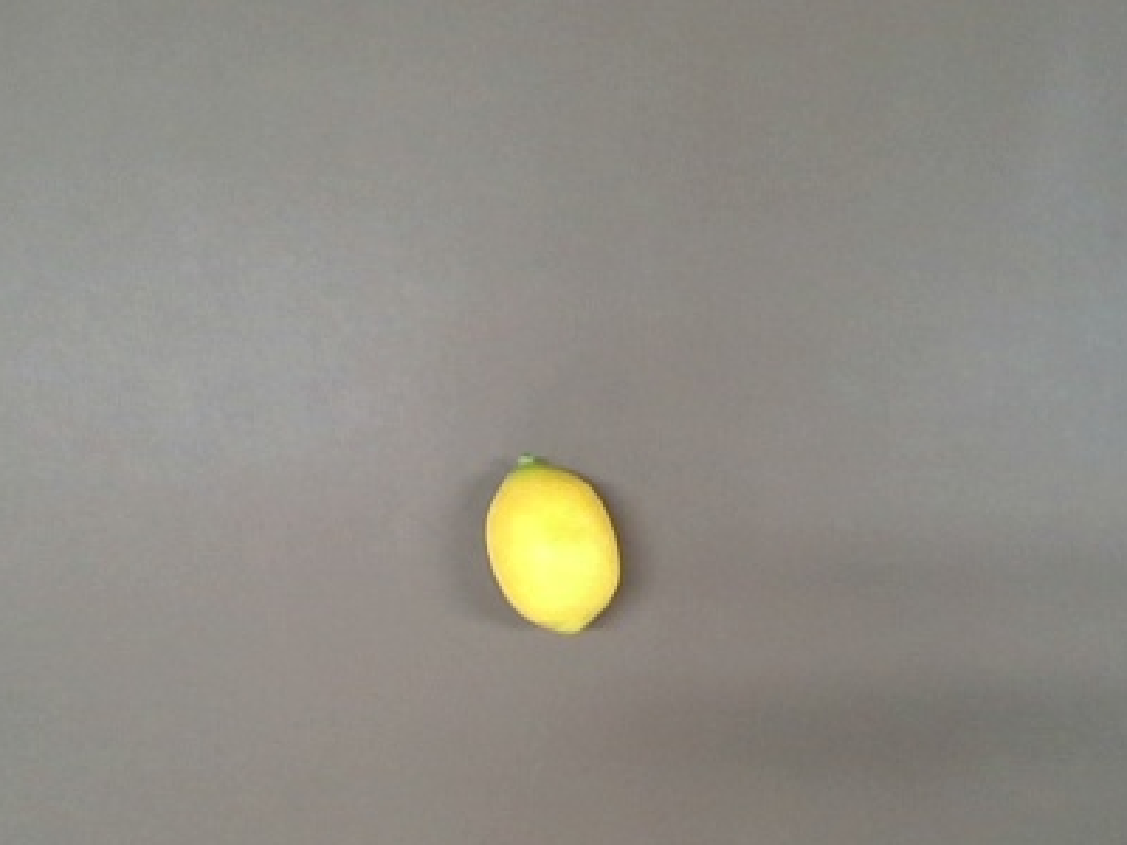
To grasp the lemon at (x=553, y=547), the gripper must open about 0.078 metres.
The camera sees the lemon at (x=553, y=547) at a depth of 0.539 metres.
